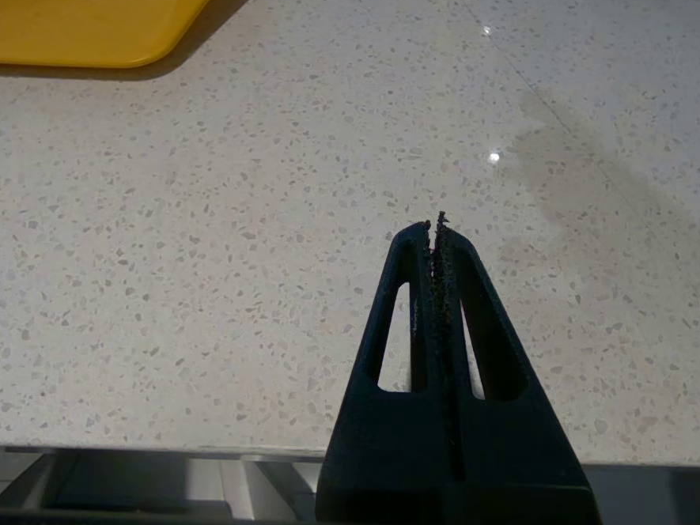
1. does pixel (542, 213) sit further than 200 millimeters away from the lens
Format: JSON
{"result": true}
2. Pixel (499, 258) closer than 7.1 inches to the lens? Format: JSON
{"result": false}
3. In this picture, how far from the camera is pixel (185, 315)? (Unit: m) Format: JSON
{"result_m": 0.222}
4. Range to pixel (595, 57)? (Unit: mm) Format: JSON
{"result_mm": 283}
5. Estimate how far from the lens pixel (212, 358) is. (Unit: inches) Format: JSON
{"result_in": 8.4}
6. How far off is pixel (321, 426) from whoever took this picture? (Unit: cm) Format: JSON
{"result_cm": 20.1}
